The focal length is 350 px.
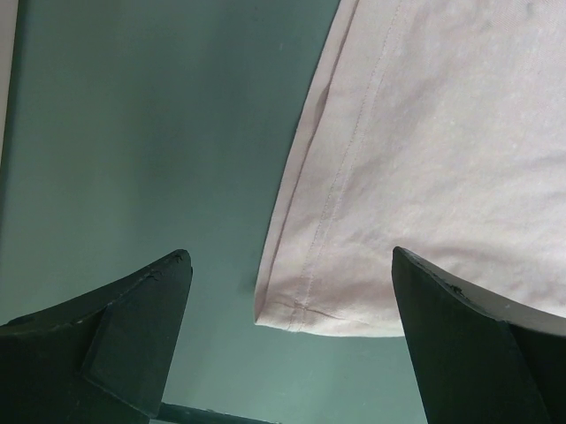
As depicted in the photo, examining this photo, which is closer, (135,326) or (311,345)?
(135,326)

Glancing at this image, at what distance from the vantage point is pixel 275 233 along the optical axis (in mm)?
202

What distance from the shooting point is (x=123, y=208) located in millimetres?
189

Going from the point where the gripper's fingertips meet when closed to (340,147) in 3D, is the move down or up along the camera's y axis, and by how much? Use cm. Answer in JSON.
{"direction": "up", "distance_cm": 5.4}

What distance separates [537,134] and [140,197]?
8.96 inches

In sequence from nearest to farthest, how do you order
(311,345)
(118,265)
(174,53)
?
1. (174,53)
2. (118,265)
3. (311,345)

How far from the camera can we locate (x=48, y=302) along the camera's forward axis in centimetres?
20.2

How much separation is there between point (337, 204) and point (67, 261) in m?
0.158

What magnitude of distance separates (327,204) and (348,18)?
96 millimetres

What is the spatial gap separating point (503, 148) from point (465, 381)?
0.522 feet

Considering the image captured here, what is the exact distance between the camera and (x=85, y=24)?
0.159 meters

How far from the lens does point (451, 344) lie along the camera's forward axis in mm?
92

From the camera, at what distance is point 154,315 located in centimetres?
11.0

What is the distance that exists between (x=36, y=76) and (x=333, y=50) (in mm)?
145

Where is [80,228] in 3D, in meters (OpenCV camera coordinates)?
(-0.115, 0.009, 0.190)

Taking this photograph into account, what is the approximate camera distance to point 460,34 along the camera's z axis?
17.5 centimetres

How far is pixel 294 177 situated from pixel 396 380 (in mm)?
169

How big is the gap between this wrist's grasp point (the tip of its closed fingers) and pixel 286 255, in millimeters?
56

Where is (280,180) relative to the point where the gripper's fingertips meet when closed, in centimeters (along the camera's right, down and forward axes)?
(-0.5, -3.7, 4.4)

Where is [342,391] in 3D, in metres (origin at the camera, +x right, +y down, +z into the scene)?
(0.040, 0.129, 0.247)

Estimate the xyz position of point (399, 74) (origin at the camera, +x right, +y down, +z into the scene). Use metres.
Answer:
(0.058, -0.072, 0.179)

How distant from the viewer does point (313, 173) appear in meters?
0.191

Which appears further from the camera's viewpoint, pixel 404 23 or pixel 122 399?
pixel 404 23

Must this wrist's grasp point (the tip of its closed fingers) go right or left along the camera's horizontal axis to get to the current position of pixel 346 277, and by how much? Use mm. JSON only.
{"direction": "right", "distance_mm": 35}

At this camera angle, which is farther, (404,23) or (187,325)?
(187,325)

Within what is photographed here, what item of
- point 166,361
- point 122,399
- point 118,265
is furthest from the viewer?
point 118,265

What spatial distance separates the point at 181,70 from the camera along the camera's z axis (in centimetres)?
17.0
